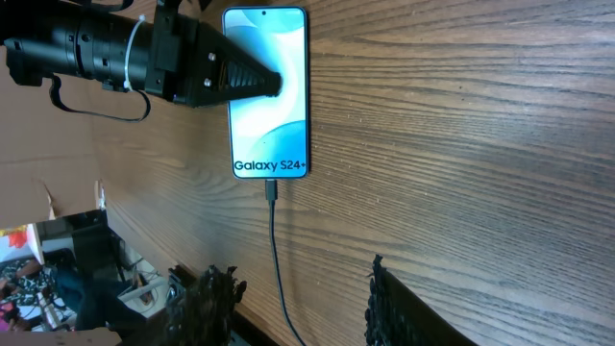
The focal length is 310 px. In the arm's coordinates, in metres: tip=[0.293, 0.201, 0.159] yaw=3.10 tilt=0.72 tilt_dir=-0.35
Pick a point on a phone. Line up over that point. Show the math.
Phone: pixel (265, 29)
Spot straight below the gripper: (460, 180)
Gap right in the image ~ -0.169 m
Gap up in the image ~ 0.118 m
Image right, in the arm's axes = (cos(yaw), sin(yaw)) = (cos(3.10), sin(3.10)) = (-0.999, 0.042)
Image up, in the arm's axes = (-sin(yaw), cos(yaw)) = (-0.042, -0.999)
Move = gap right * image right + gap up * image up = -0.169 * (-0.999, 0.042) + 0.118 * (-0.042, -0.999) = (0.164, -0.125) m
New position = tip + move = (0.293, 0.201) + (0.164, -0.125) = (0.457, 0.076) m
Distance to move = sqrt(0.164**2 + (-0.125)**2) = 0.206 m
Already lined up (within 0.02 m)? 0.206 >= 0.02, so no
